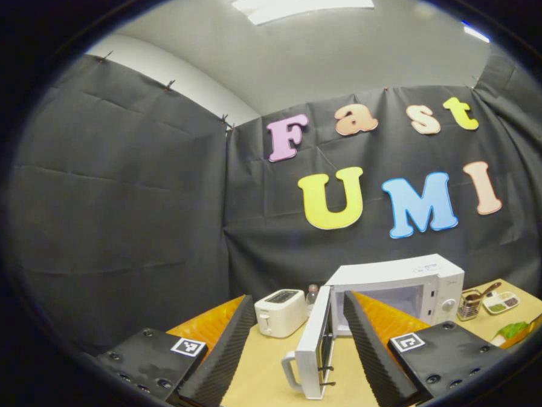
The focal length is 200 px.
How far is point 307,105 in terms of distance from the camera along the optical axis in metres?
1.233

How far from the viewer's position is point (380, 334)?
69mm

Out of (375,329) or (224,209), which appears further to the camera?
(224,209)

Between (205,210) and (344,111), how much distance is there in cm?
111.9

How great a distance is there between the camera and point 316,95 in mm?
2458

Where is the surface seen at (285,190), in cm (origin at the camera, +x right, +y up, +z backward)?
(8.2, 8.6, -109.6)

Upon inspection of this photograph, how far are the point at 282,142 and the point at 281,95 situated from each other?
196.0cm

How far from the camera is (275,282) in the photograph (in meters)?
0.997

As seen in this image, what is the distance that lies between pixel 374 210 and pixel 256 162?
81.1cm

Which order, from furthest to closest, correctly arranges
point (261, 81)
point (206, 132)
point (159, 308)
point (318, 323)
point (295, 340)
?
point (261, 81)
point (206, 132)
point (159, 308)
point (295, 340)
point (318, 323)

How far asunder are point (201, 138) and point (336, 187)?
96.4 centimetres

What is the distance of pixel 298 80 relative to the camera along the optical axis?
2.210m

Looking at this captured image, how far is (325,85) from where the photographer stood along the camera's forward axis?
221.8 cm

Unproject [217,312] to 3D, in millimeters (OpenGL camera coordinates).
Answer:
(-41, -87, -114)

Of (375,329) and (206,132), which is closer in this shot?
(375,329)

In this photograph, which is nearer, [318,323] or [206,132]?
[318,323]

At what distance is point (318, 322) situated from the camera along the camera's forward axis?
0.308m

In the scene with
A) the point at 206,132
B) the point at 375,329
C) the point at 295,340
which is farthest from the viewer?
the point at 206,132

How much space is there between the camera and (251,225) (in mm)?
1124

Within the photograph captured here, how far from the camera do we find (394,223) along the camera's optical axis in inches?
30.84

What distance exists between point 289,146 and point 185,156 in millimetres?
661

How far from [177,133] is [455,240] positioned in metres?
1.699

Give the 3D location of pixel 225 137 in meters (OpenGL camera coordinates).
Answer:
(-0.379, 0.602, -1.460)
